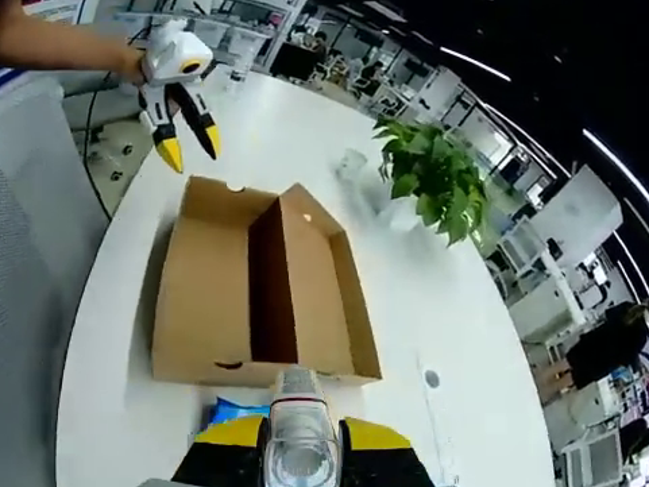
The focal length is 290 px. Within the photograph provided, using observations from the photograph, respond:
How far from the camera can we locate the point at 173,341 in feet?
1.003

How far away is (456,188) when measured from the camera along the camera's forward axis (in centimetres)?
61.6

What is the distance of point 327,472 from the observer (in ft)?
0.246

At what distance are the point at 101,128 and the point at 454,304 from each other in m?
1.972

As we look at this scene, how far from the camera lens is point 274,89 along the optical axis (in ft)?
4.154

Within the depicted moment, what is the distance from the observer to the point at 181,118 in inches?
27.07

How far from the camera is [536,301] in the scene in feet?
7.760

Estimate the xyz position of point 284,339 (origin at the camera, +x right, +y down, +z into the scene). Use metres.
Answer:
(-0.047, 0.112, 0.318)

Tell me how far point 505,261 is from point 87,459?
3518 millimetres

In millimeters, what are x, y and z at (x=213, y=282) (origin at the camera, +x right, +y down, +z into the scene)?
(-163, 55, 396)

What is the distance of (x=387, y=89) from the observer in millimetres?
5239

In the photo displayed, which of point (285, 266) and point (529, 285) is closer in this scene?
point (285, 266)

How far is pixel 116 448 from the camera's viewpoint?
18.3cm

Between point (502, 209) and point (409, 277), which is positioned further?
point (502, 209)

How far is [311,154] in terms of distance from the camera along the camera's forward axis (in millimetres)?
868

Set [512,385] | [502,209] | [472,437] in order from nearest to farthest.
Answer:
[472,437] → [512,385] → [502,209]

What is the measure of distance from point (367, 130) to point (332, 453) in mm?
1590

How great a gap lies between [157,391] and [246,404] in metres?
0.112

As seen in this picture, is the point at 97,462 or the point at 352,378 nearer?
the point at 97,462

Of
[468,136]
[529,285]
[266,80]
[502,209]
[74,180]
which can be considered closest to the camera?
[74,180]

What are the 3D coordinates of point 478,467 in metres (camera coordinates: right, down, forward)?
(0.330, 0.433, 0.381)

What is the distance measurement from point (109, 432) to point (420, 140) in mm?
749

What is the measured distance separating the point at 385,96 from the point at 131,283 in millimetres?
6038
